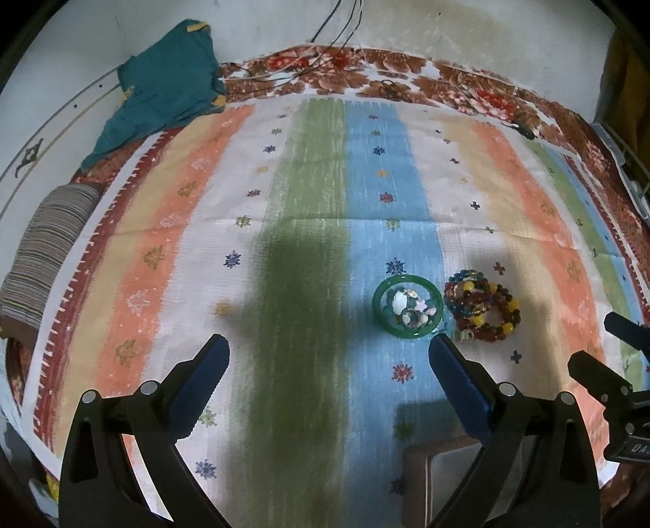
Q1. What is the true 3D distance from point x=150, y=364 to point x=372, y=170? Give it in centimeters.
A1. 39.8 centimeters.

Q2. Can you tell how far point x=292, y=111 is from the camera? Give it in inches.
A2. 18.4 inches.

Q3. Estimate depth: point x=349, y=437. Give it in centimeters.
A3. 18.3 centimeters.

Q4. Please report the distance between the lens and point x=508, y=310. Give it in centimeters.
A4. 23.5 centimeters.

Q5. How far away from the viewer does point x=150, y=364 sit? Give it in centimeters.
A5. 20.8 centimeters.

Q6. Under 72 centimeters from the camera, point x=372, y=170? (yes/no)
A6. Yes.

